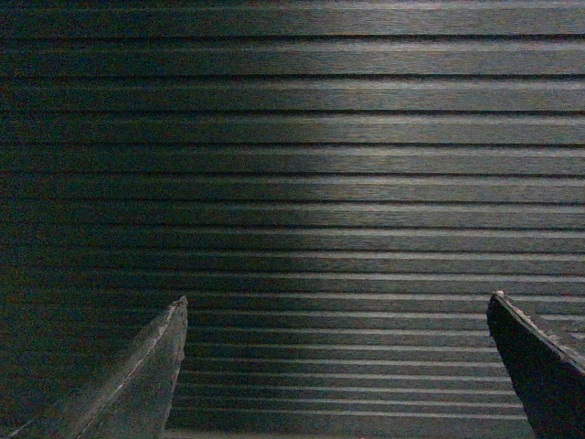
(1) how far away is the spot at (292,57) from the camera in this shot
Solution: 24 cm
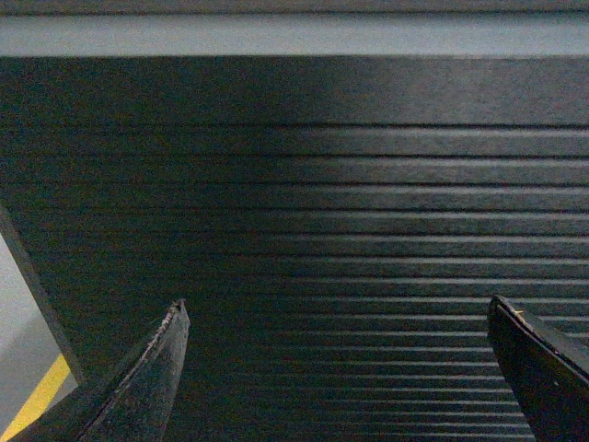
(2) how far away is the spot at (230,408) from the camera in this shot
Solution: 43 cm
